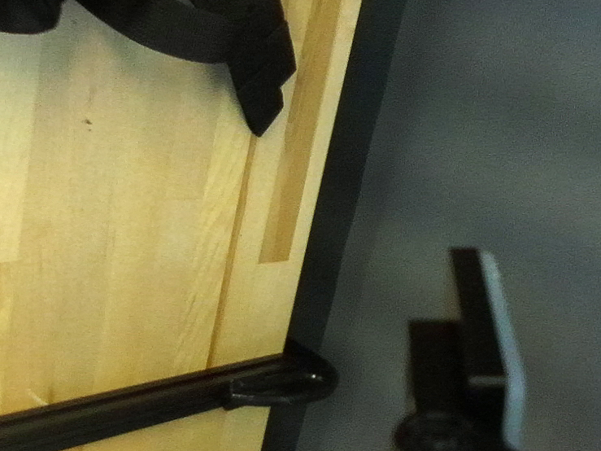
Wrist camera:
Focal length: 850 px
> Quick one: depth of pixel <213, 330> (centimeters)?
Pixel <213, 330> sits 57.4 cm from the camera.
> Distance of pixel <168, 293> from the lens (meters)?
Pixel <168, 293> has a depth from the camera of 0.535 m.
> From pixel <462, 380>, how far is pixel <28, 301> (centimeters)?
A string stretched from pixel <462, 380> to pixel <28, 301> would measure 38.7 cm.
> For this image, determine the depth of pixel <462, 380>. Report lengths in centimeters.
Pixel <462, 380> sits 12.2 cm from the camera.
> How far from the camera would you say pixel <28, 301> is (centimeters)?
Relative to the camera, pixel <28, 301> sits at a depth of 47.1 cm.
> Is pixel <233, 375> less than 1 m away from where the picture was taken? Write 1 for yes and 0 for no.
1
